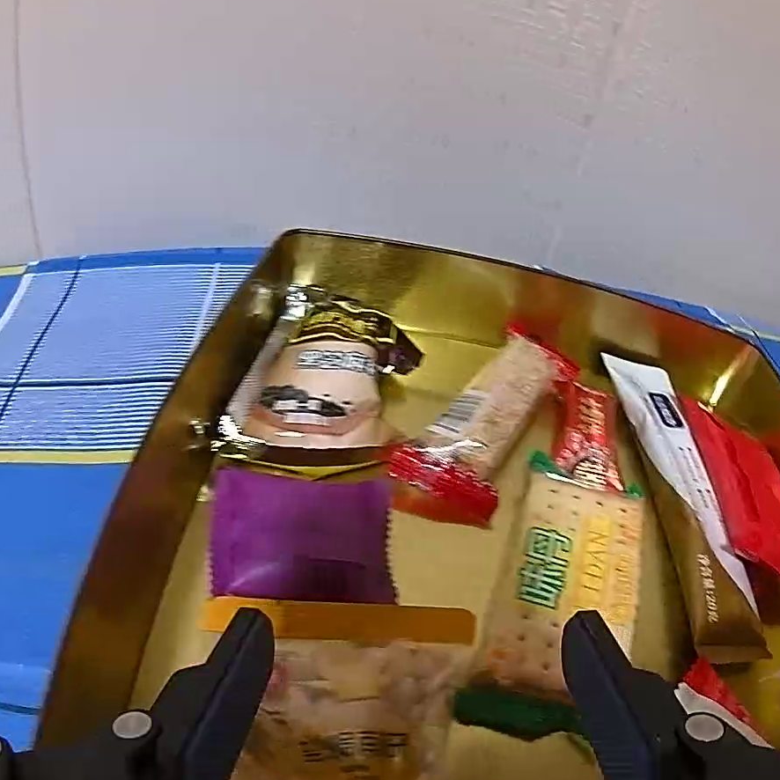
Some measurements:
Q1. If I drag the red pack at (756,511) straight toward the sesame bar at (492,406), which way does it move in the image, right or left?
A1. left

Q2. With the photo rotated by two full turns, is the red pack at (756,511) to the right or left of the purple pack at (297,533)?
A2. right

Q3. Scanning this photo from bottom to top, which of the purple pack at (297,533) or the gold-wrapped snack at (325,386) do you reach last?
A3. the gold-wrapped snack

Q4. If you packed items into a bag while scanning the picture left to right, would the gold-wrapped snack at (325,386) go in after the sesame bar at (492,406)?
A4. no

